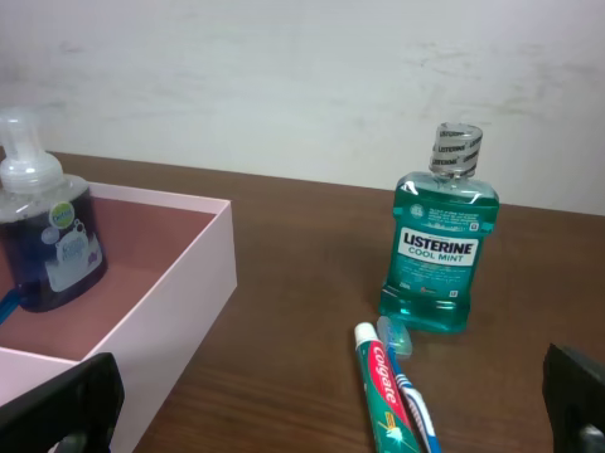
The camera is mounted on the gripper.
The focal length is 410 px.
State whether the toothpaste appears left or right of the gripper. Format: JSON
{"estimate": "right"}
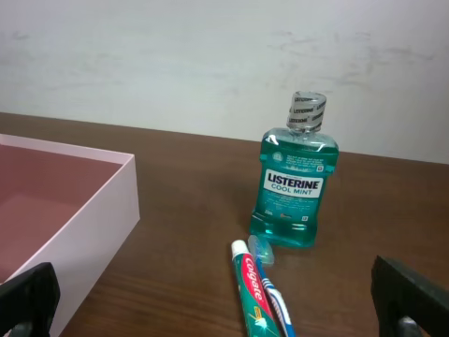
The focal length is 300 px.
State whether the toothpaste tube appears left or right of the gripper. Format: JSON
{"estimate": "right"}
